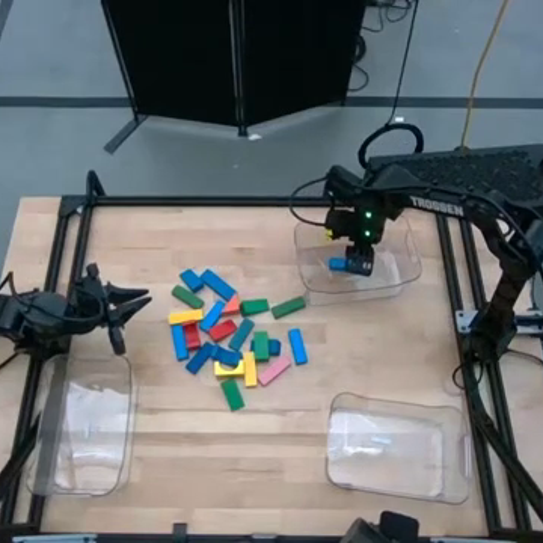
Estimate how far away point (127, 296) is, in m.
0.929
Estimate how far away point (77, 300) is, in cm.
87.2
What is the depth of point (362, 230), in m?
0.940
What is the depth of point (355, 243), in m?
0.988
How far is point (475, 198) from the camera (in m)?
0.721
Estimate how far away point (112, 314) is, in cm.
88.2
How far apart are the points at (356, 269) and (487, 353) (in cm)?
30.1
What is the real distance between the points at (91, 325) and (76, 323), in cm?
2.9
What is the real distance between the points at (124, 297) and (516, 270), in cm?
67.9
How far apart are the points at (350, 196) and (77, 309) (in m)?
0.534
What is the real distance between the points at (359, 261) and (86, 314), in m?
0.526
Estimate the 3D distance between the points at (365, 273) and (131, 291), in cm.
45.9
